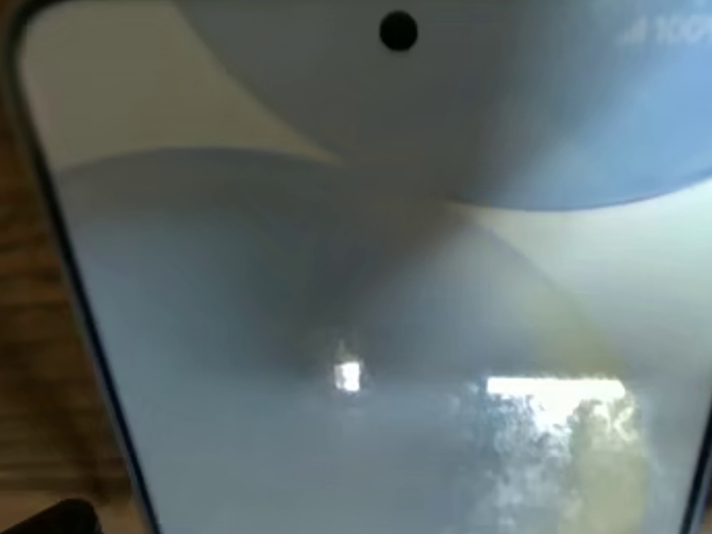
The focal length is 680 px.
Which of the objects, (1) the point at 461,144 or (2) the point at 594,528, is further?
(2) the point at 594,528

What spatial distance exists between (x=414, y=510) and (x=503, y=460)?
0.016 metres

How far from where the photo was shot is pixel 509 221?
0.250ft

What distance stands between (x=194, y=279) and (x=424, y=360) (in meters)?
0.030

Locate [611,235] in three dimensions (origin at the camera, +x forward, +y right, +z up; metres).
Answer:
(0.076, 0.030, 0.004)

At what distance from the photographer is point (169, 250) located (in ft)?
0.270

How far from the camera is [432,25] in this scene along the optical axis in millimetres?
68

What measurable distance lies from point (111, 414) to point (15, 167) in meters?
0.035

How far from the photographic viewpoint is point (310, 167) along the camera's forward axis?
0.076m

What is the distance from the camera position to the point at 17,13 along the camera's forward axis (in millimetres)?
74

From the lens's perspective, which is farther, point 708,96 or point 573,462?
point 573,462

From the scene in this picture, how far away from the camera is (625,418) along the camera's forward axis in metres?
0.087

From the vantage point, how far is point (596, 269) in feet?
0.255

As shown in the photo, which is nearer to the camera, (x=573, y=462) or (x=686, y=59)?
(x=686, y=59)

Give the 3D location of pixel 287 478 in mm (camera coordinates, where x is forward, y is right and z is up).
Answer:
(96, -10, -30)

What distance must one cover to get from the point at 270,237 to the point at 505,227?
0.027m

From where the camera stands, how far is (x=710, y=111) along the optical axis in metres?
0.068

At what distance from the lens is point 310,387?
88 millimetres

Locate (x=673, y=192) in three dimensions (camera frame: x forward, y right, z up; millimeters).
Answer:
(73, 36, 8)

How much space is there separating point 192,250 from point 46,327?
0.97 inches
